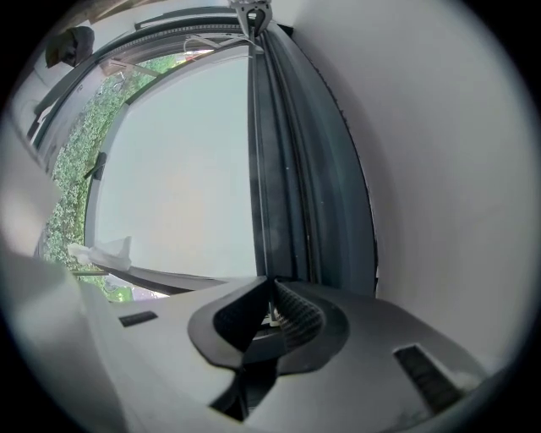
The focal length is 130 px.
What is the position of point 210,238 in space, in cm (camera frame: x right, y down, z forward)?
(-10.7, 4.5, 21.0)

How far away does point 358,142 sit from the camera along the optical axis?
156mm

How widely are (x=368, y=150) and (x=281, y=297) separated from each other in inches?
8.54

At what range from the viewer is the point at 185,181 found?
0.232m

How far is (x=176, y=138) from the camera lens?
0.809ft

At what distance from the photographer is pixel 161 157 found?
0.812 ft

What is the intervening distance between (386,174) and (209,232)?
0.940 ft

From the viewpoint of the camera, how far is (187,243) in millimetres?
217

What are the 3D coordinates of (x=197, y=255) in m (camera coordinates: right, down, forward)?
(-0.136, 0.079, 0.211)

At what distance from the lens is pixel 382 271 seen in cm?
13.8

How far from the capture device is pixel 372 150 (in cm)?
14.5

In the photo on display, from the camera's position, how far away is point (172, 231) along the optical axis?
8.74 inches

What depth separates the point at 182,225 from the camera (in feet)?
0.724

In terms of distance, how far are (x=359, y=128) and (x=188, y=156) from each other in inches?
12.97

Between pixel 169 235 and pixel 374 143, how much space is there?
0.398 meters

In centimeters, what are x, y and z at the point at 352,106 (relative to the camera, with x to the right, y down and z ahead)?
(13.5, -17.7, 15.3)
